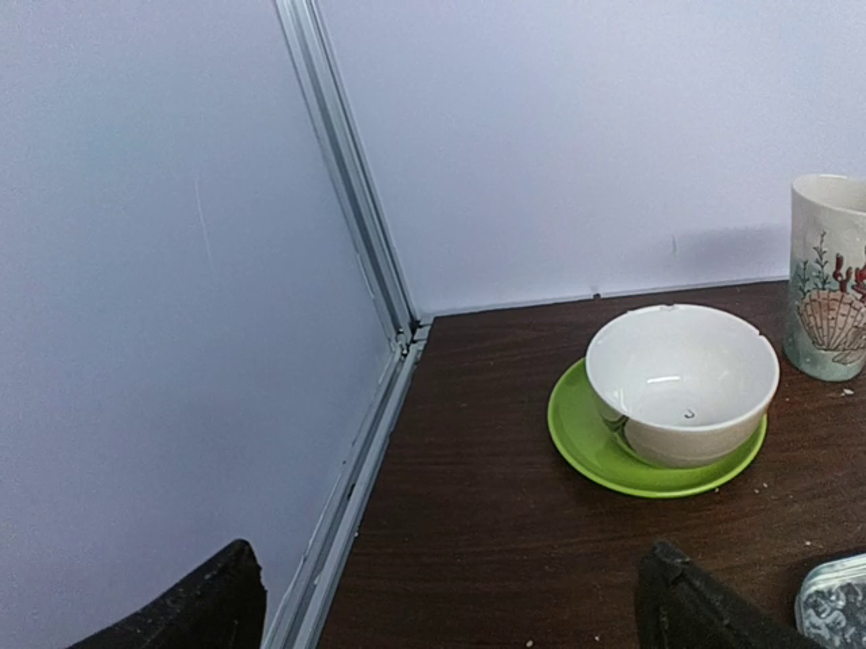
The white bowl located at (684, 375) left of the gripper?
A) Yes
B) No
B
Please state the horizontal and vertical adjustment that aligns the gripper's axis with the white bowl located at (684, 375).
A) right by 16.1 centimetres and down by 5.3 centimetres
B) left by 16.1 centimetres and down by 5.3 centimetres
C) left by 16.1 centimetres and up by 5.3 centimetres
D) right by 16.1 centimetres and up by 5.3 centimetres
A
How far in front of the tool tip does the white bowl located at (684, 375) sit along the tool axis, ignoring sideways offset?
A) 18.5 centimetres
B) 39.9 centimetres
A
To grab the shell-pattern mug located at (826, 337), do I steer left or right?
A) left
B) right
B
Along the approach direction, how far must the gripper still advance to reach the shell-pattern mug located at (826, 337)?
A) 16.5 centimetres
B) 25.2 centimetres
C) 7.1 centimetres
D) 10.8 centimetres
A
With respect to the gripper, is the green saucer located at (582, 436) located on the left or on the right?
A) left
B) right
B
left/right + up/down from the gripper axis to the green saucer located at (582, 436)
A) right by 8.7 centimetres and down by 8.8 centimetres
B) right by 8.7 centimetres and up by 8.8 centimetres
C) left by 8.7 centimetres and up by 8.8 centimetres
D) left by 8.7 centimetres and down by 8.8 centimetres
A
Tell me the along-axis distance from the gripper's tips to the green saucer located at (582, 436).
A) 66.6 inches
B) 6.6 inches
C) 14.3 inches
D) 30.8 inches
B
